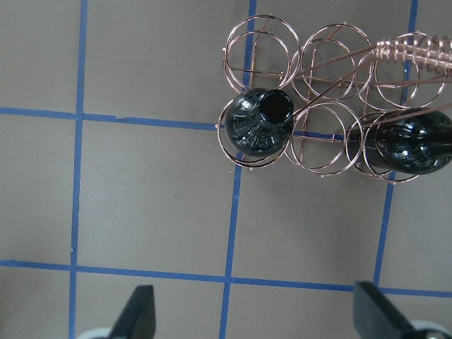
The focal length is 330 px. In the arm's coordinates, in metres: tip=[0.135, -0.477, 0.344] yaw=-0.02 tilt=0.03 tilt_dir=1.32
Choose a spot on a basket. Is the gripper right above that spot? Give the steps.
Basket: at (413, 49)
Spot straight below the gripper: (234, 192)
Offset right in the image ≈ 0.089 m
Offset up in the image ≈ 0.121 m
Image right, in the arm's axes = (cos(yaw), sin(yaw)) = (cos(-0.02), sin(-0.02)) = (1.000, -0.020)
Image up, in the arm's axes = (-sin(yaw), cos(yaw)) = (0.020, 1.000)
Move = offset right × image right + offset up × image up = 0.089 × (1.000, -0.020) + 0.121 × (0.020, 1.000) = (0.091, 0.119) m
Target = tip + move = (0.135, -0.477) + (0.091, 0.119) = (0.226, -0.358) m
Distance to move = √(0.091² + 0.119²) = 0.150 m
Lined up (within 0.02 m)? 0.150 ≥ 0.02, so no
